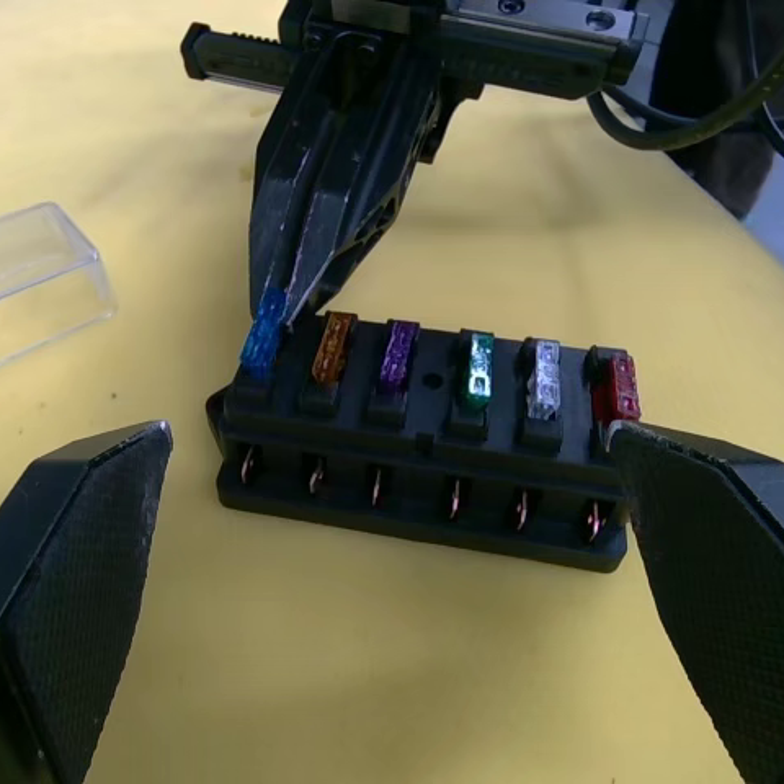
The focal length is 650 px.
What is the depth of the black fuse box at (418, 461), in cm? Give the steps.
Real span ≈ 4.9 cm
Edge pixels: (409, 538), (435, 330)
Apparent span = √((435 - 409)² + (538 - 330)²) = 210 px
Depth = focal length × real span / apparent span = 650 × 4.9 / 210 = 15.2 cm
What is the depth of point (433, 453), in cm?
14.0
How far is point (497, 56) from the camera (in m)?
0.157
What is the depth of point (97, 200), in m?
0.234
